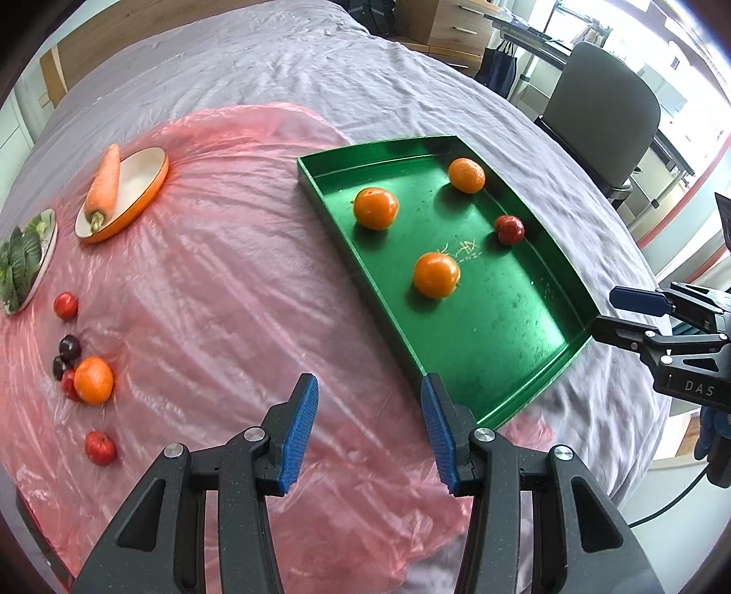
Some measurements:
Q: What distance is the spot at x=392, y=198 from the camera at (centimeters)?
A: About 23.7 centimeters
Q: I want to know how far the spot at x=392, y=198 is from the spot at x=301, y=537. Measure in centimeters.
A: About 28.2 centimeters
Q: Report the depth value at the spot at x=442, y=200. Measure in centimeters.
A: About 29.1 centimeters
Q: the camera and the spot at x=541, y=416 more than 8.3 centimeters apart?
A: Yes
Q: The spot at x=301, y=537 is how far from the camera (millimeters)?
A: About 142 millimeters
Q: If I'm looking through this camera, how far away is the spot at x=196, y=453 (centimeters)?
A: About 6.6 centimeters
